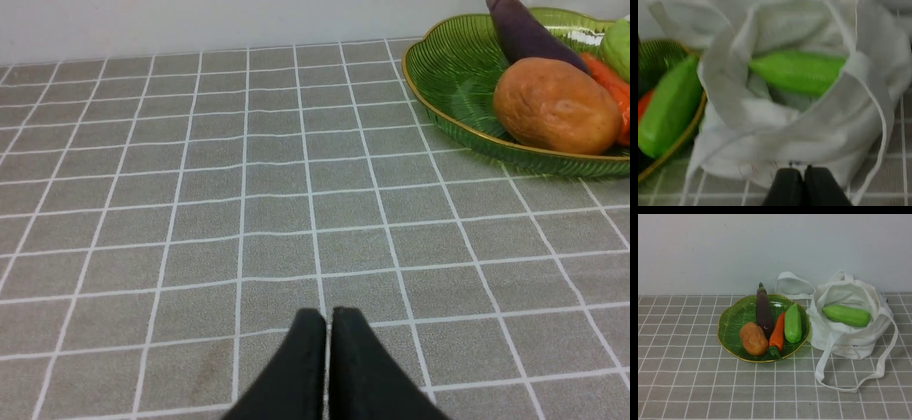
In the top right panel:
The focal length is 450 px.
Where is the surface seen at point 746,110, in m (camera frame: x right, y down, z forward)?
(-0.027, 0.007, 0.424)

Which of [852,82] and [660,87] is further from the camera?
[660,87]

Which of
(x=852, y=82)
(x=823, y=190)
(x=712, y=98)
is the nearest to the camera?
(x=823, y=190)

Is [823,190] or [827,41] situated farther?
[827,41]

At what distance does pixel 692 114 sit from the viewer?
0.484 meters

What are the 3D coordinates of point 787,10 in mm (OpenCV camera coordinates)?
(13, -95, 459)

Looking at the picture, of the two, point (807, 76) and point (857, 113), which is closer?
point (857, 113)

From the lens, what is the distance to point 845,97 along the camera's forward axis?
364mm

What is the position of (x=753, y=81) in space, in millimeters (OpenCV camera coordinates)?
(-24, -24, 487)

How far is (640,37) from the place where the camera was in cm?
63.8

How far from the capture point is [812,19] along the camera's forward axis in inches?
18.41

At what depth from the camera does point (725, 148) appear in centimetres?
42.2

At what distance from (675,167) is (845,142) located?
7.56 inches

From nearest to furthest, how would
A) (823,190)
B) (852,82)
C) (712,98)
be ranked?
(823,190), (852,82), (712,98)

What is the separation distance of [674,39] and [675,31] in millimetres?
16

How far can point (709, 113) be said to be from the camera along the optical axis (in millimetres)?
420

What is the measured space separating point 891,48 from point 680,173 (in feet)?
0.809

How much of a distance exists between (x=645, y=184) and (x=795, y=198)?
1.333 ft

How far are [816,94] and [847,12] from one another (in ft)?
0.282

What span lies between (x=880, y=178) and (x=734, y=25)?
0.731 ft

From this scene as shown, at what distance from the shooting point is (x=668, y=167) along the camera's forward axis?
0.479 meters

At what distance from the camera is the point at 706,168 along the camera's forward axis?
43.8 cm

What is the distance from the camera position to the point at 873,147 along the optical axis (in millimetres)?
421
